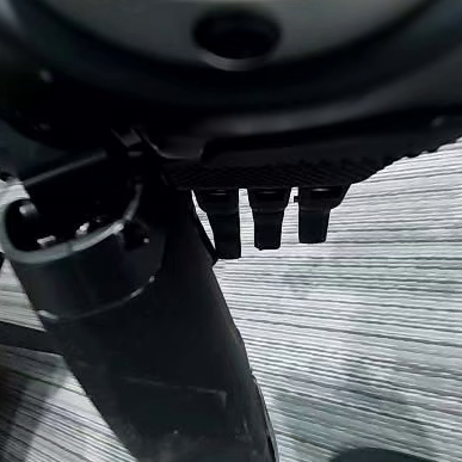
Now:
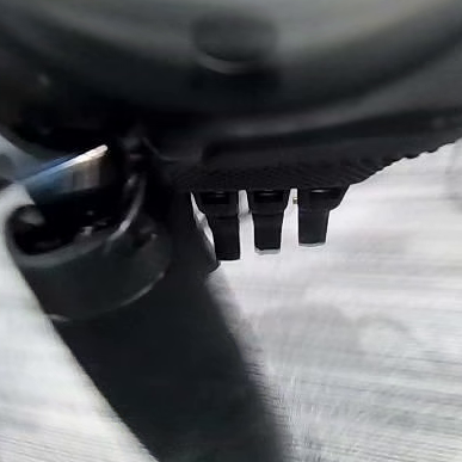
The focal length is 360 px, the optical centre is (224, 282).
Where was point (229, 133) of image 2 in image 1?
on the gripper
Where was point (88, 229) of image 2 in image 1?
on the gripper
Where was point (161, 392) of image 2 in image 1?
on the gripper
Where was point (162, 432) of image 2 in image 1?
on the gripper
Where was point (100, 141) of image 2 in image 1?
on the gripper
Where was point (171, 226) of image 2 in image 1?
on the gripper
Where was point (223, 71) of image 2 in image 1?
on the gripper
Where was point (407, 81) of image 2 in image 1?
on the gripper
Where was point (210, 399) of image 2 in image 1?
on the gripper
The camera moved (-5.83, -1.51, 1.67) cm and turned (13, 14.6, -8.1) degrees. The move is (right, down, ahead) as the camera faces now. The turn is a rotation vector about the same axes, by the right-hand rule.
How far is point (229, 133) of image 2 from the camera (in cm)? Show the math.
In image 1: it moves with the camera, so can't triangulate
Estimated depth ≈ 6.1 cm
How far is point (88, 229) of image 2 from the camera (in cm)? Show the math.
In image 1: it moves with the camera, so can't triangulate
Estimated depth ≈ 6.7 cm
